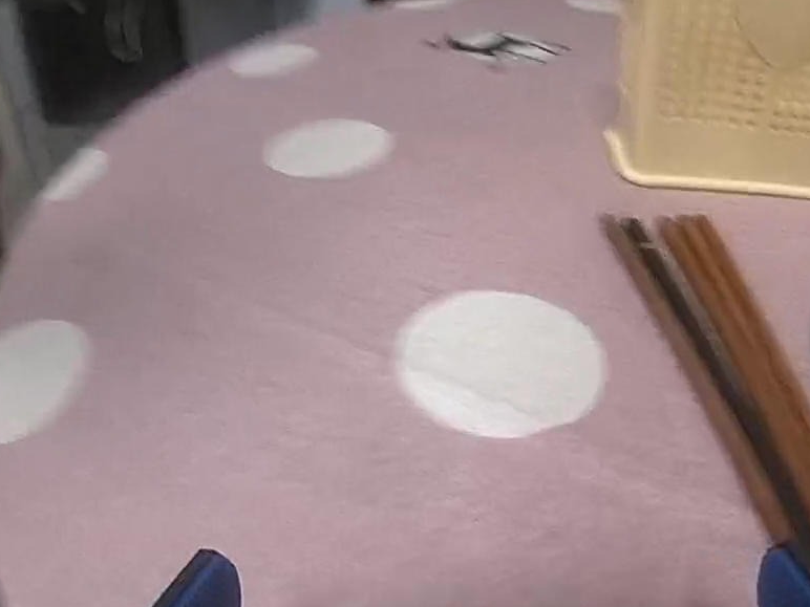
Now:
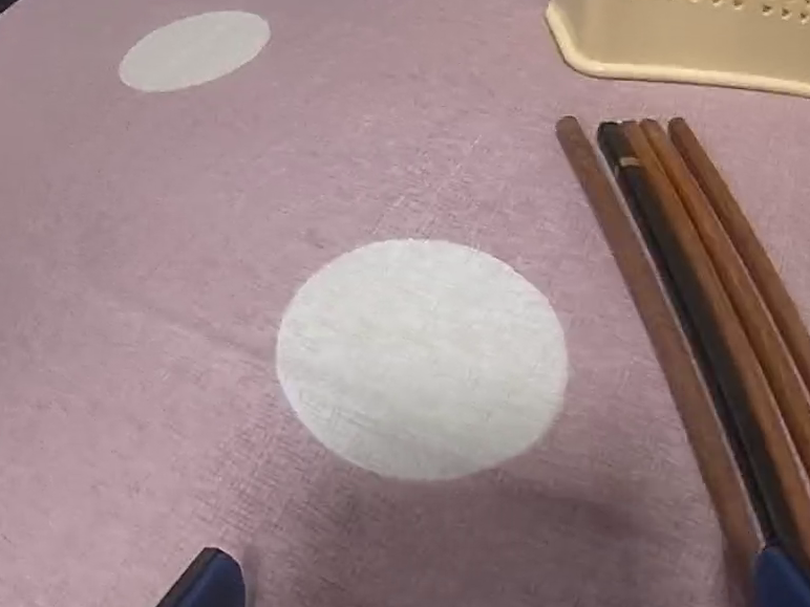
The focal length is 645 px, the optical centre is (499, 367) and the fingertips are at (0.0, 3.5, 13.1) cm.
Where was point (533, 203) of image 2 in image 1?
[587, 272]
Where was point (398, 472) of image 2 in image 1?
[479, 429]
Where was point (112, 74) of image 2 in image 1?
[262, 159]
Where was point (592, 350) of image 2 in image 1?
[623, 364]
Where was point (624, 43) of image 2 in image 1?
[665, 159]
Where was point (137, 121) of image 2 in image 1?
[285, 195]
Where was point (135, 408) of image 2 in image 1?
[289, 382]
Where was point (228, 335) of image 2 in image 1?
[361, 342]
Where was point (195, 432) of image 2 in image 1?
[334, 399]
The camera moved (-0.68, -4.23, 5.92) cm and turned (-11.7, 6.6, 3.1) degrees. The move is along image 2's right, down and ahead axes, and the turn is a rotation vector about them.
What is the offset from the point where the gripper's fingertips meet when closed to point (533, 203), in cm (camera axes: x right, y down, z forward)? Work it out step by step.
Match in image 1: (587, 272)
Lens distortion: small
With the camera's turn undone = (587, 272) rotated by (11.7, -6.6, -3.1) degrees = (505, 130)
Shift in y = 130 - 203 = -73 px
Pixels from centre = 130 - 367 = -237 px
Depth = (focal length * move down - pixels from centre * move ahead) / shift = (645 * (-4.23) - (-237) * 5.92) / (-73) = (-2728.35 - (-1403.04)) / (-73) = -1325.31 / (-73) = 18.2 cm
Right of the camera = (x - centre x) * depth / focal length = (533 - 499) * 18.2 / 645 = 1.0 cm
Down from the camera = (y - centre y) * depth / focal length = (203 - 367) * 18.2 / 645 = -4.6 cm
From the fingertips = (right, down, depth) - fingertips = (1.0, -4.6, 18.2) - (0.0, 3.5, 13.1) = (1.0, -8.1, 5.1) cm
Is that point where the fingertips would close? no
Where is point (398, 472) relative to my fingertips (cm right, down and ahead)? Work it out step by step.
Match in image 1: (479, 429)
Lens distortion: small
With the camera's turn undone = (479, 429) rotated by (11.7, -6.6, -3.1) degrees = (404, 300)
Shift in y = 300 - 472 = -172 px
Pixels from centre = 300 - 367 = -67 px
Depth = (focal length * move down - pixels from centre * move ahead) / shift = (645 * (-4.23) - (-67) * 5.92) / (-172) = (-2728.35 - (-396.64)) / (-172) = -2331.71 / (-172) = 13.6 cm
Right of the camera = (x - centre x) * depth / focal length = (398 - 499) * 13.6 / 645 = -2.1 cm
Down from the camera = (y - centre y) * depth / focal length = (472 - 367) * 13.6 / 645 = 2.2 cm
From the fingertips = (right, down, depth) - fingertips = (-2.1, 2.2, 13.6) - (0.0, 3.5, 13.1) = (-2.1, -1.3, 0.5) cm
Is that point where the fingertips would close? maybe
